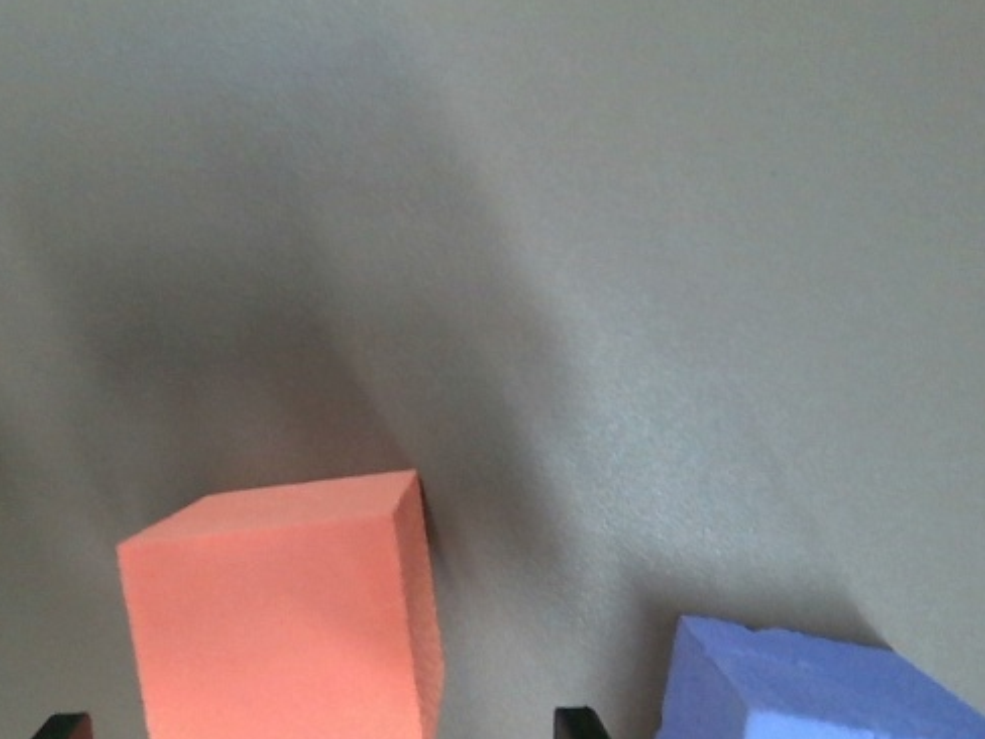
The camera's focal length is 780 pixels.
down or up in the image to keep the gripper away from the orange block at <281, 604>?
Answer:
down
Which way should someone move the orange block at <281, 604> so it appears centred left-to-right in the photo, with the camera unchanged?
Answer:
right
